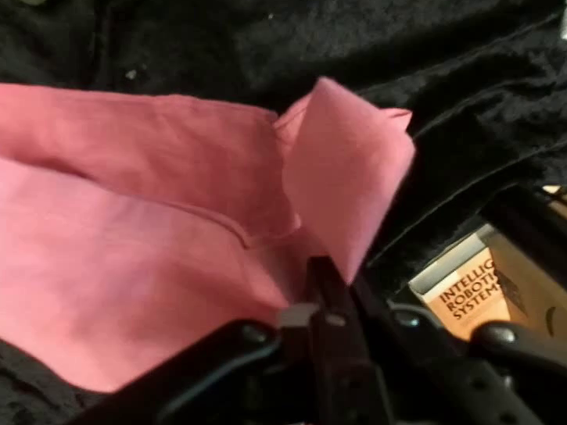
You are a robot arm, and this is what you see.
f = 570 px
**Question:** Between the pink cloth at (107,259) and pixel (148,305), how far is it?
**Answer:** 20 millimetres.

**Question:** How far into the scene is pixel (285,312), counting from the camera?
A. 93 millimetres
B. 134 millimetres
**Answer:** B

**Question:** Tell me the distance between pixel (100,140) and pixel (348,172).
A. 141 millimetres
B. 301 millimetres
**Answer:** A

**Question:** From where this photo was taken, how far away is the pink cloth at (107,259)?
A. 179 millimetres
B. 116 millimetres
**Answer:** A

